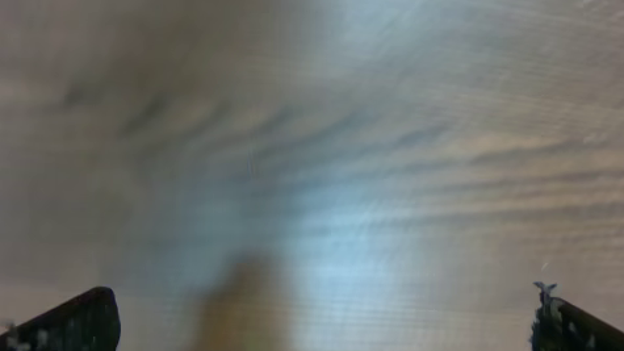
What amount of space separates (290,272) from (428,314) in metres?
0.094

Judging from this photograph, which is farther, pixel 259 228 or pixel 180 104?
pixel 259 228

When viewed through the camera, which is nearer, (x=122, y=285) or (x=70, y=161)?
(x=70, y=161)

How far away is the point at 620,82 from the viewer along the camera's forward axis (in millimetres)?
210

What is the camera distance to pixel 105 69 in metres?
0.201

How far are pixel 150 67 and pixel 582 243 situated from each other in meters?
0.262

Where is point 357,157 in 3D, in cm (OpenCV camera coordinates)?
(2.4, -1.0, 22.3)

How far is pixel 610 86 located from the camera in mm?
211

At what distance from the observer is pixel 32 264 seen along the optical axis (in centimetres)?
24.4

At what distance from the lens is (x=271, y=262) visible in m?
0.249

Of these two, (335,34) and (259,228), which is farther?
(259,228)

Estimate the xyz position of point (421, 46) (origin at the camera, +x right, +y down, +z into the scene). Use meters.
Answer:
(0.052, -0.062, 0.200)

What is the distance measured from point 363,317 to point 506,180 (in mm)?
120

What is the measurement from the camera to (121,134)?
0.703ft

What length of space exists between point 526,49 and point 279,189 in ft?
0.470

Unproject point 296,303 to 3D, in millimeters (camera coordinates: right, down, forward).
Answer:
(-9, 77, 262)

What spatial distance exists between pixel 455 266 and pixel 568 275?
0.247 ft

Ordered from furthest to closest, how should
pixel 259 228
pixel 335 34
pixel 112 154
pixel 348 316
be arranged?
pixel 348 316
pixel 259 228
pixel 112 154
pixel 335 34

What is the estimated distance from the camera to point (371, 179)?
0.751 feet

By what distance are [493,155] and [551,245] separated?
75mm

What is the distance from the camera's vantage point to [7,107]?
0.207 m

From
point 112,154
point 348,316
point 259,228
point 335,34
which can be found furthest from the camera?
point 348,316

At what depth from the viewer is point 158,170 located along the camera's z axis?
22.3 centimetres
